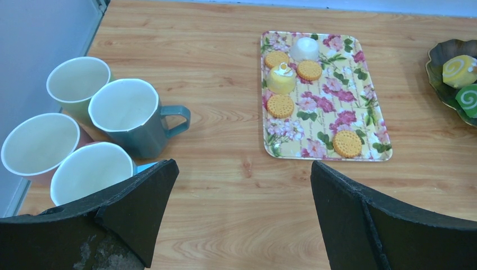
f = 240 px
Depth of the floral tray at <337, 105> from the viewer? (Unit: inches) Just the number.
17.6
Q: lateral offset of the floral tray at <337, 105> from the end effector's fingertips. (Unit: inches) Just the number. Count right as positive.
+6.9
